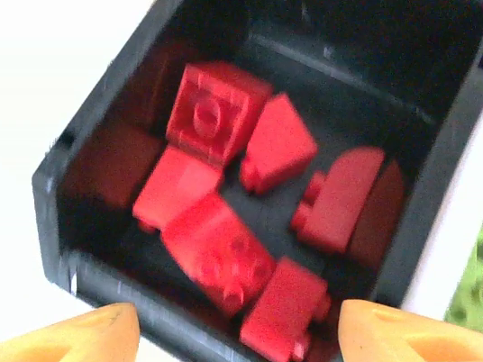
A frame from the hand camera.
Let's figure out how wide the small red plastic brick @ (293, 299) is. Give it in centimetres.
Roughly 2.0 cm.

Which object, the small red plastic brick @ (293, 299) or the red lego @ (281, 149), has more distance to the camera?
The red lego.

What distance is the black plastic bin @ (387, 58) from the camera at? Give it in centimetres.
Roughly 16.9 cm.

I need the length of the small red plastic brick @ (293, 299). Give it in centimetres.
Roughly 3.5 cm.

